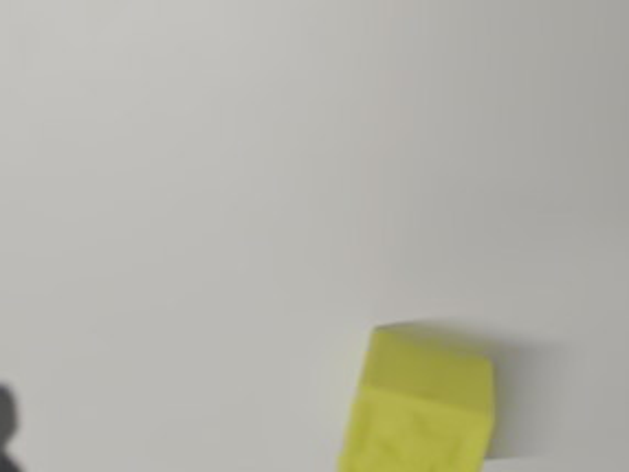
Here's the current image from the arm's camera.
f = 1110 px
[request] What is the true 3D distance from point x=130, y=135 to the small yellow cube near x=414, y=433? Use m. Tell me briefly.
[reply] 0.167m or so.
[request] I'm wondering how far point x=67, y=356 is from point x=473, y=189. Use m. Tell me briefly.
[reply] About 0.191m.
[request] How far does the camera sit from the small yellow cube near x=414, y=433? Use m. Tell me briefly.
[reply] Around 0.438m.
[request] What distance separates point x=473, y=189 from the camera? Use m. Tell me briefly.
[reply] I'd estimate 0.457m.
[request] How far from the camera would you say point x=330, y=71 is? Use m. Tell me briefly.
[reply] The camera is 0.449m from point x=330, y=71.
[request] How far does point x=548, y=466 lie from the point of view of this shot? Use m. Tell me briefly.
[reply] I'd say 0.497m.
